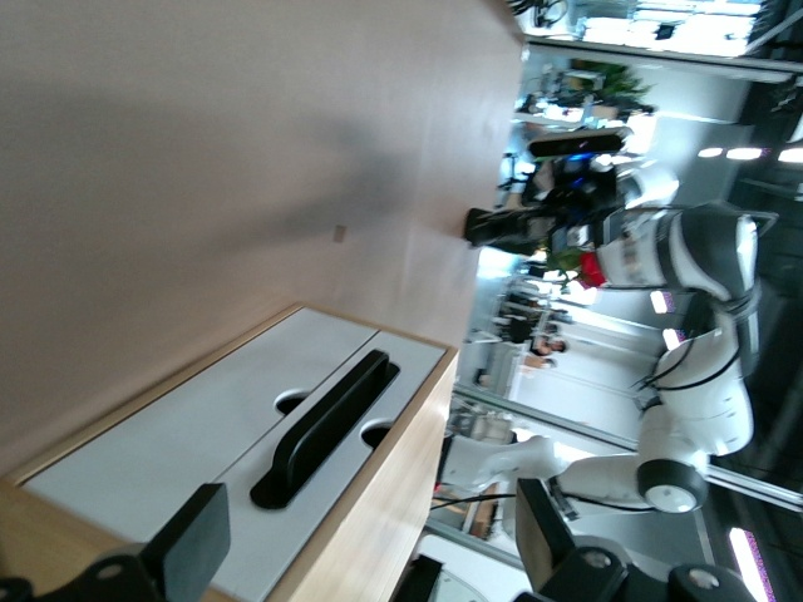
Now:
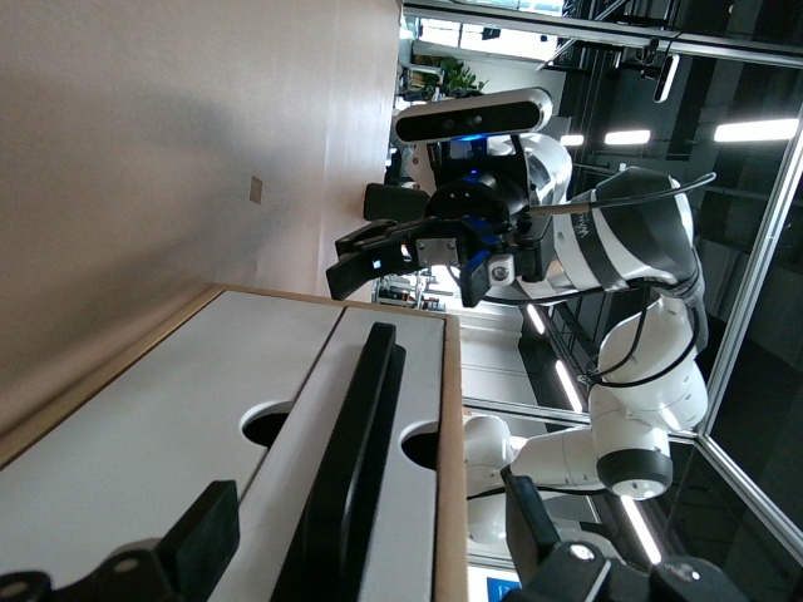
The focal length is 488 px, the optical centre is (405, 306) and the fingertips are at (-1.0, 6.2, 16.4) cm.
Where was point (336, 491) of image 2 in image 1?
[296, 443]
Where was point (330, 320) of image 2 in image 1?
[362, 339]
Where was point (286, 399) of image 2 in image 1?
[308, 389]
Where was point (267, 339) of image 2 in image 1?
[315, 347]
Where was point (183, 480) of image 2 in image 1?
[234, 425]
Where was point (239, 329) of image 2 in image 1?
[299, 338]
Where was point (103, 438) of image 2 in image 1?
[201, 395]
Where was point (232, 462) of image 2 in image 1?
[262, 420]
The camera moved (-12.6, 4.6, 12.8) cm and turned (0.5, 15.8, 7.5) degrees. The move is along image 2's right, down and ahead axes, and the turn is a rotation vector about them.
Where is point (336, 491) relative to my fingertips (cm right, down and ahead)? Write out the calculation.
Match in image 1: (296, 443)
Lens distortion: small
Corrected for the turn = (296, 443) rotated by (-0.5, -15.8, -7.5) degrees = (163, 486)
Shift in x = 163 - 336 = -173 px
Pixels from centre = 163 - 405 = -242 px
Depth = (focal length * move right - pixels from centre * move ahead) / shift = (488 * (-12.6) - (-242) * 12.8) / (-173) = (-6148.8 - (-3097.6)) / (-173) = -3051.2 / (-173) = 17.6 cm
Right of the camera = (x - centre x) * depth / focal length = (336 - 405) * 17.6 / 488 = -2.5 cm
Down from the camera = (y - centre y) * depth / focal length = (491 - 306) * 17.6 / 488 = 6.7 cm
Offset = (right, down, depth) - fingertips = (-2.5, 6.7, 17.6) - (-1.0, 6.2, 16.4) = (-1.5, 0.5, 1.2) cm
Between the fingers? maybe
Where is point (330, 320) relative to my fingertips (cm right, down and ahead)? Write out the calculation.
Match in image 1: (362, 339)
Lens distortion: small
Corrected for the turn = (362, 339) rotated by (-0.5, -15.8, -7.5) degrees = (225, 360)
Shift in x = 225 - 330 = -105 px
Pixels from centre = 225 - 405 = -180 px
Depth = (focal length * move right - pixels from centre * move ahead) / shift = (488 * (-12.6) - (-180) * 12.8) / (-105) = (-6148.8 - (-2304)) / (-105) = -3844.8 / (-105) = 36.6 cm
Right of the camera = (x - centre x) * depth / focal length = (330 - 405) * 36.6 / 488 = -5.6 cm
Down from the camera = (y - centre y) * depth / focal length = (320 - 306) * 36.6 / 488 = 1.1 cm
Offset = (right, down, depth) - fingertips = (-5.6, 1.1, 36.6) - (-1.0, 6.2, 16.4) = (-4.6, -5.1, 20.2) cm
Between the fingers? no
